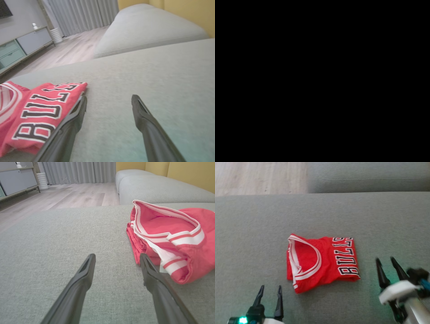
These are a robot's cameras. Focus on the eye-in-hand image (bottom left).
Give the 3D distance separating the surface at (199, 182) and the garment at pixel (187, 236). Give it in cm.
106.1 centimetres
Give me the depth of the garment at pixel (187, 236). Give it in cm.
12.1 centimetres
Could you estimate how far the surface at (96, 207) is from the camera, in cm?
40.9 centimetres
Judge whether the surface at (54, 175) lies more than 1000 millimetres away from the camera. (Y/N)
Y
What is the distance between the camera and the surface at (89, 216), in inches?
12.9 inches
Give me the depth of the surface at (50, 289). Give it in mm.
155 millimetres
